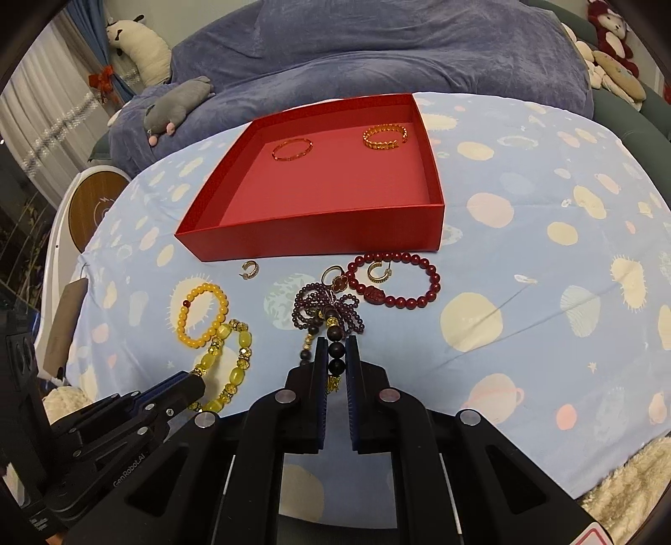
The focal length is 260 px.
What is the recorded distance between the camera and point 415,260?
0.195 meters

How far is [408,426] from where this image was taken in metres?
0.059

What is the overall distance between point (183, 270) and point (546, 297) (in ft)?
1.165

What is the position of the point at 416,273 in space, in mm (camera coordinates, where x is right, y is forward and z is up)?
(61, 193, 7)

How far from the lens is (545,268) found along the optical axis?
0.535 feet

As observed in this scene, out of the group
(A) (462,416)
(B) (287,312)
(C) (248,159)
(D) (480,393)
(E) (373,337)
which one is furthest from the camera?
(C) (248,159)

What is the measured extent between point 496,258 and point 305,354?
16.6 centimetres

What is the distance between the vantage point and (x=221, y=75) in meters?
1.002

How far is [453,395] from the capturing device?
0.141 metres

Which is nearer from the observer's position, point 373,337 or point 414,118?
point 373,337

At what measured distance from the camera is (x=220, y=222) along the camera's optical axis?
0.284 m

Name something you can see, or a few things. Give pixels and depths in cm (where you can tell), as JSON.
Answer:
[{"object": "red tray", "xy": [310, 235], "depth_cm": 19.8}, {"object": "dark beaded bracelet", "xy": [336, 352]}]

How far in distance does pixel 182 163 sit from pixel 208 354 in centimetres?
47.5

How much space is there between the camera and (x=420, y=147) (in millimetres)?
256

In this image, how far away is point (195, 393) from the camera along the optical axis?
0.486 ft

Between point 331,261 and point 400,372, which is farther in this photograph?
point 331,261

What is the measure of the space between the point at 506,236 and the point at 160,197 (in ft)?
1.754

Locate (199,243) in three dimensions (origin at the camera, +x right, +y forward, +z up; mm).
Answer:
(-133, 226, 38)
